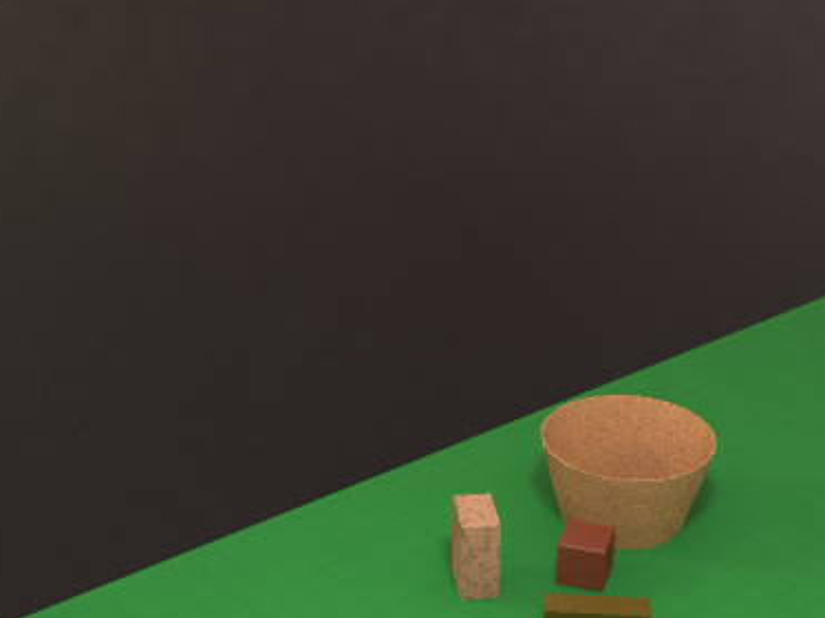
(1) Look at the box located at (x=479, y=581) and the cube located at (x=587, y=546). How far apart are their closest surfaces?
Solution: 1.5 inches.
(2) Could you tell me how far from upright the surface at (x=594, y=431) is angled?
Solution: 15 degrees.
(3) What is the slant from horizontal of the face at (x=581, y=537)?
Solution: 2 degrees.
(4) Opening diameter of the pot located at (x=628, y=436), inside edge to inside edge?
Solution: 4.6 inches.
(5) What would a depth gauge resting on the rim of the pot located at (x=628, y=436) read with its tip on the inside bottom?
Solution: 2.4 inches.
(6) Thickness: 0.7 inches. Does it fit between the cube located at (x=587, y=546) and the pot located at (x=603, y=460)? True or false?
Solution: False.
